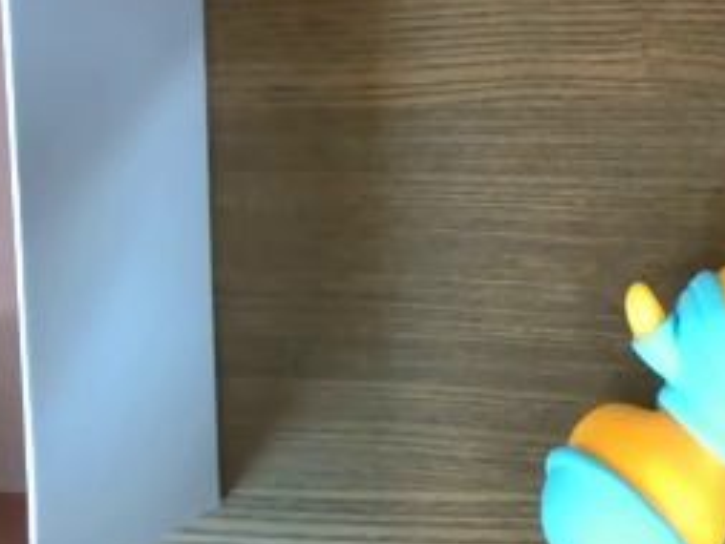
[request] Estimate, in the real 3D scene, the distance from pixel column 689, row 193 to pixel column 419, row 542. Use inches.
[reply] 5.3 inches
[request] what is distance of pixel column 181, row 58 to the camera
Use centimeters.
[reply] 29.0 centimeters
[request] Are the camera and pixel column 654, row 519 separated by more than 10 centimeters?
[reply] Yes
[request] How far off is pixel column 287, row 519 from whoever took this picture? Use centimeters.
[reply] 29.9 centimeters
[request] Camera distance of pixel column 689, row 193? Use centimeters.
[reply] 26.1 centimeters
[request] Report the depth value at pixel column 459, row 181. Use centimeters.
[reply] 28.1 centimeters
